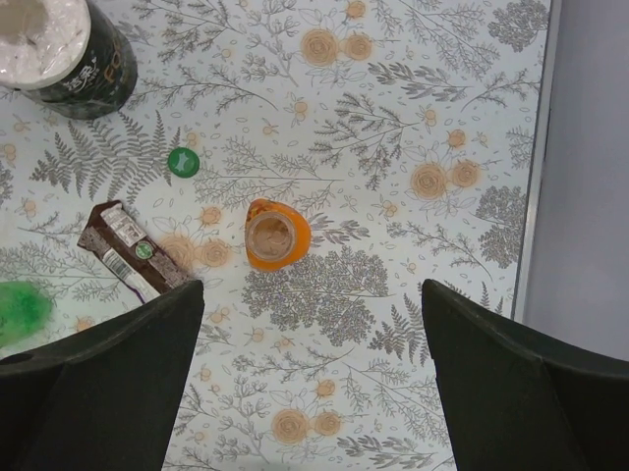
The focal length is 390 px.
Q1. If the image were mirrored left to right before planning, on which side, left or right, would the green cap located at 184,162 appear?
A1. Right.

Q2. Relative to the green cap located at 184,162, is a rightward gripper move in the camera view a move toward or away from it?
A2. Away from.

